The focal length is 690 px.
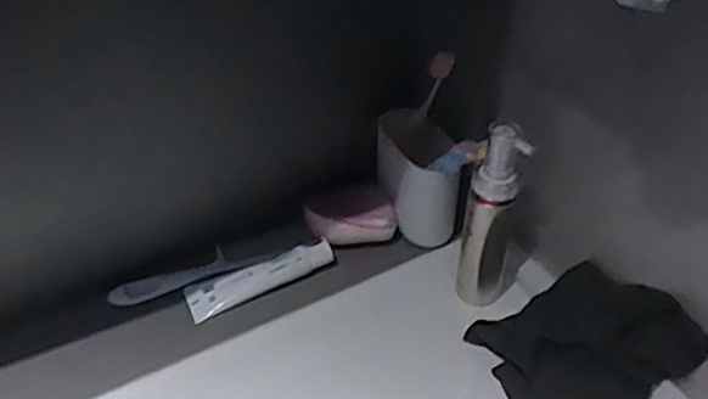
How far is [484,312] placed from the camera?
62.8cm

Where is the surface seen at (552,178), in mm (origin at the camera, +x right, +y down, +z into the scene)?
(178, -19, 620)

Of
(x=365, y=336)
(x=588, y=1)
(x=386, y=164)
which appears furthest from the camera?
(x=386, y=164)

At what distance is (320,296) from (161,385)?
0.521ft

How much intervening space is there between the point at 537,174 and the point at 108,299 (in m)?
0.402

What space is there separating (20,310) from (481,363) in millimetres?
426

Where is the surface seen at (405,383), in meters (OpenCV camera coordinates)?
(0.043, 0.153, 0.576)

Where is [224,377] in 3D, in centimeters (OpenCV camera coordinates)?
(-10.9, 15.0, 58.4)

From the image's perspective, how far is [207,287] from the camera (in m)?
0.634

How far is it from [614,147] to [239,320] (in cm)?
35.9

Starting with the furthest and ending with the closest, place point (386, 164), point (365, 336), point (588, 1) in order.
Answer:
point (386, 164) > point (365, 336) > point (588, 1)

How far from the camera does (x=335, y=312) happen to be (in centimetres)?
63.0

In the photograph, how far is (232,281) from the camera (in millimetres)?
638

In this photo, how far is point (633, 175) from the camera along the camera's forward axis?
580 millimetres

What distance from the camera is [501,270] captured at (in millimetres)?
639

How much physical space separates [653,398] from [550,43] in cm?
29.7

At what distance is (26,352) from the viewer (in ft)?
1.980

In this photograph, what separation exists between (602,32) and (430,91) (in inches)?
6.24

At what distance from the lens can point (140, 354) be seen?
1.926 feet

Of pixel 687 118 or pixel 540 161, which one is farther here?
pixel 540 161

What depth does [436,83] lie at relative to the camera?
2.078 feet

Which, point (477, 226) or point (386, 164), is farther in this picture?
point (386, 164)
